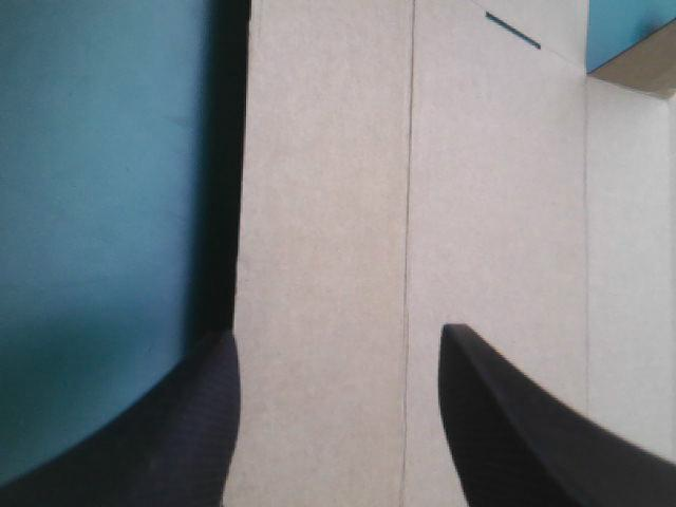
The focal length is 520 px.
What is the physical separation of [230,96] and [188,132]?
0.073 ft

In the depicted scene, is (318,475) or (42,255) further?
(318,475)

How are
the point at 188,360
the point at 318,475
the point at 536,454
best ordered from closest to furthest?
the point at 536,454
the point at 188,360
the point at 318,475

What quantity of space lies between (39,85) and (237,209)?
71mm

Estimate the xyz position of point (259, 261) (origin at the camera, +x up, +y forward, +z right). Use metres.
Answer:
(-0.013, 0.193, -0.028)

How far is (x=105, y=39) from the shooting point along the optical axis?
164mm

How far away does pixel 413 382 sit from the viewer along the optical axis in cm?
24.2

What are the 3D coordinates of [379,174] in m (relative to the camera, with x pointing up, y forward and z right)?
(0.024, 0.235, 0.021)

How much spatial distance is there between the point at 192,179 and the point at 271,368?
0.075 metres

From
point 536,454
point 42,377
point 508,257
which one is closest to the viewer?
point 536,454

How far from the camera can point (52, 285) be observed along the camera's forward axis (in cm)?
15.0

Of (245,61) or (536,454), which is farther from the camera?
(245,61)

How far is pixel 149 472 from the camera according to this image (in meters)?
0.067

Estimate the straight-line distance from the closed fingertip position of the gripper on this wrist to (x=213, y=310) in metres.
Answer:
0.075

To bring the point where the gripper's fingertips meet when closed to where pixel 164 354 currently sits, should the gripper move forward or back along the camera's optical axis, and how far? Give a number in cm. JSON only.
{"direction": "forward", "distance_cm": 5.0}

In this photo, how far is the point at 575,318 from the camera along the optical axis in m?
0.340

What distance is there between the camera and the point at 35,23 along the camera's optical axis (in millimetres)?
152

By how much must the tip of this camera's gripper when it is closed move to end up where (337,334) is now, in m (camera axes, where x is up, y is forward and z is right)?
(-0.012, 0.094, 0.000)

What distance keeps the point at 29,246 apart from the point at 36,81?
0.047 meters

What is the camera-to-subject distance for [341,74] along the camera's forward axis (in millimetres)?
224

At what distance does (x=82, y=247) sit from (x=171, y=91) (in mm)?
59

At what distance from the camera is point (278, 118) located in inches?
7.96

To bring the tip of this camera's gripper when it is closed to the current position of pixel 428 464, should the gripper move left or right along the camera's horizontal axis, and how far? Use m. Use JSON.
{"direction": "right", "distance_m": 0.042}

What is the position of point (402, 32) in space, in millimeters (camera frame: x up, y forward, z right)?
(93, 250, 33)

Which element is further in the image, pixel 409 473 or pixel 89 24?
pixel 409 473

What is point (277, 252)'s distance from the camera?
19.8cm

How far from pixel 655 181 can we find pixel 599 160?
98 mm
